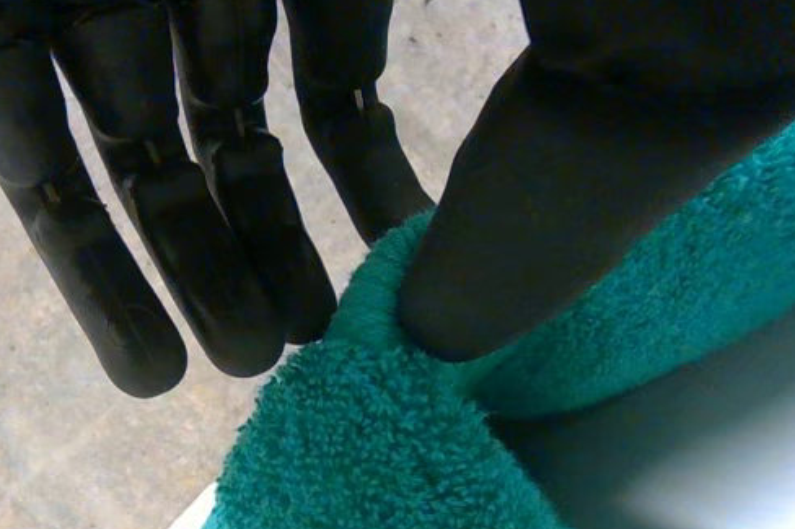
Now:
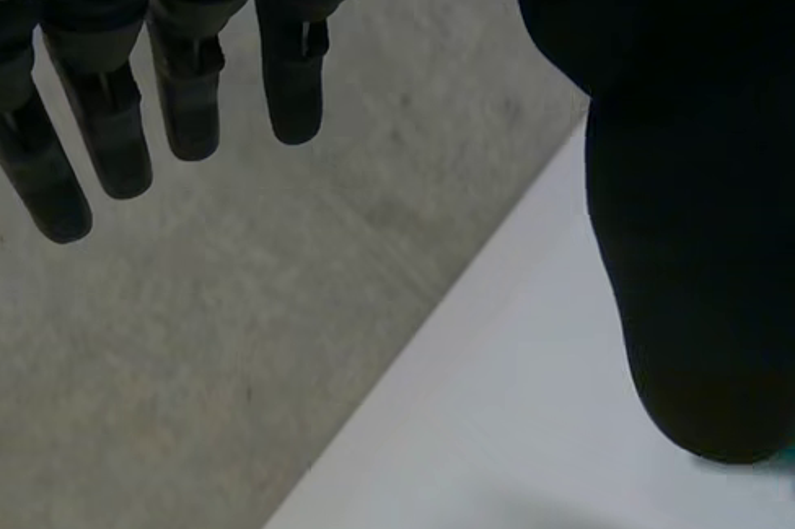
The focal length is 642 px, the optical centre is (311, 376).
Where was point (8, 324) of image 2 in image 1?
out of view
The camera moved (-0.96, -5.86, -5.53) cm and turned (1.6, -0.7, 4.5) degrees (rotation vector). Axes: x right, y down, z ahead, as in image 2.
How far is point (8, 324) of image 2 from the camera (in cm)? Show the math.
Match in image 1: out of view, so can't triangulate
Depth by eye ~ 61.2 cm
